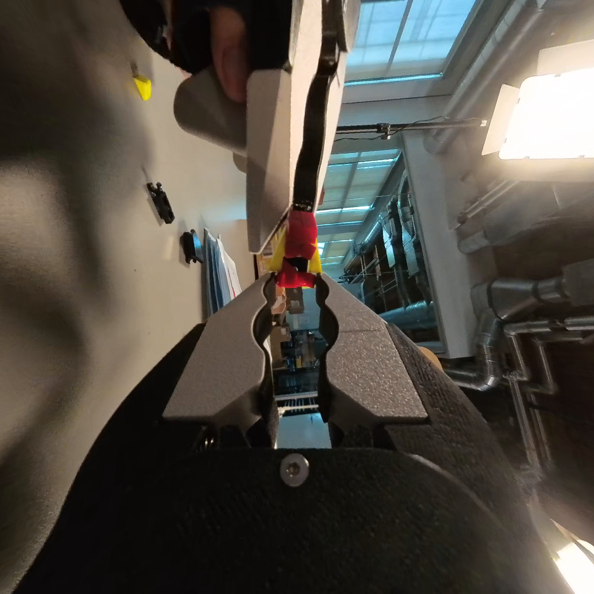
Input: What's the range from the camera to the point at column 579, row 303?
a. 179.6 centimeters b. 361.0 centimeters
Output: a.
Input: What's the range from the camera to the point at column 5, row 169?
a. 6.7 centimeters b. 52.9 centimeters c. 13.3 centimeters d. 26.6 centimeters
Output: a.
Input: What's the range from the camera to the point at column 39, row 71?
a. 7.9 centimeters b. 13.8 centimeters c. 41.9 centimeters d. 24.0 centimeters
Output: a.
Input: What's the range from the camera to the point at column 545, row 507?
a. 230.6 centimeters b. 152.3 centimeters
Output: a.
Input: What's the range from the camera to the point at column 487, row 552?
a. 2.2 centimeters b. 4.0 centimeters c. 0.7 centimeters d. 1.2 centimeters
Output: b.
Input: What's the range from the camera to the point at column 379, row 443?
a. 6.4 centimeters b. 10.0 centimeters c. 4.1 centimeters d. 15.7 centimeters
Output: a.
